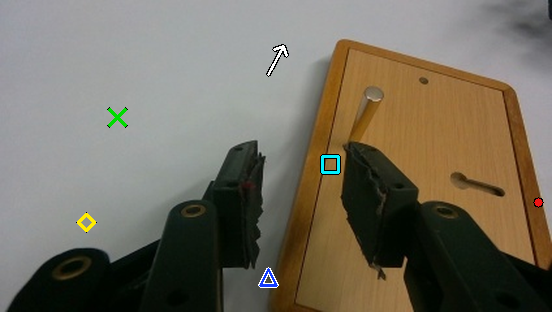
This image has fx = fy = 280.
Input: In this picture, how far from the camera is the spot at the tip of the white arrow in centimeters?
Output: 20.8 centimeters
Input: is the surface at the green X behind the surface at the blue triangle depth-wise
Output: yes
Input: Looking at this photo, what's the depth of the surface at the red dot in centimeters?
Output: 14.1 centimeters
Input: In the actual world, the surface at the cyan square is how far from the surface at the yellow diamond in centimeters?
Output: 12.1 centimeters
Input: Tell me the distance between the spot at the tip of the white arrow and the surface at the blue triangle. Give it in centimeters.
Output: 15.8 centimeters
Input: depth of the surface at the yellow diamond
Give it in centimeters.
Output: 13.3 centimeters
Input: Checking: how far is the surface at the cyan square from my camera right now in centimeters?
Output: 14.4 centimeters
